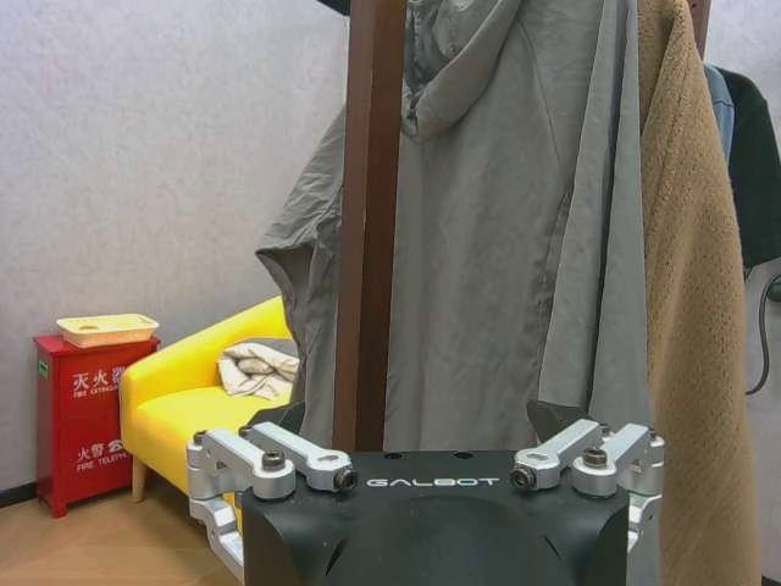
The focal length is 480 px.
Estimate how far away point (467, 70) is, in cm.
41.4
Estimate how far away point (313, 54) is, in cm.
243.9
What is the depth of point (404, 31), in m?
0.428
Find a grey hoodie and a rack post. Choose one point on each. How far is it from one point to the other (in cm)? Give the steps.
Grey hoodie: at (513, 245), depth ≈ 43.4 cm
Rack post: at (371, 221), depth ≈ 43.5 cm
Offset in the image plane ≈ 13.0 cm
Depth offset = 43.5 - 43.4 = 0.1 cm
Total distance = √(offset in the image plane² + depth offset²) = √(13.0² + 0.1²) = 13.0 cm
